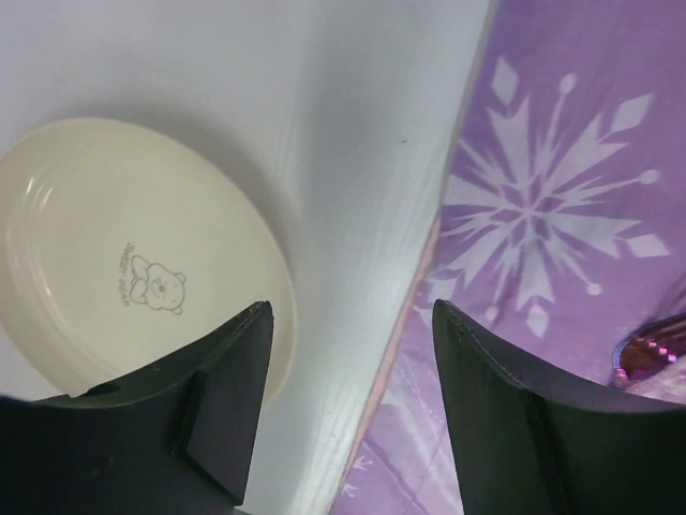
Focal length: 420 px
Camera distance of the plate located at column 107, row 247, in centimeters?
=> 25.4 centimeters.
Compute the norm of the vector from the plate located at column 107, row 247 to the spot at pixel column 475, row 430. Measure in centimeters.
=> 24.1 centimeters.
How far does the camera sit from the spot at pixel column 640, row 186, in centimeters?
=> 19.1 centimeters.
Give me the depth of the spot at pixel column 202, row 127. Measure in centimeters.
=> 22.1 centimeters.
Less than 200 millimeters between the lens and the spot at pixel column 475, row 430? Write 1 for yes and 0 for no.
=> 1
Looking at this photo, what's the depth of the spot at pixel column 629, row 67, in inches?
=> 6.9 inches.
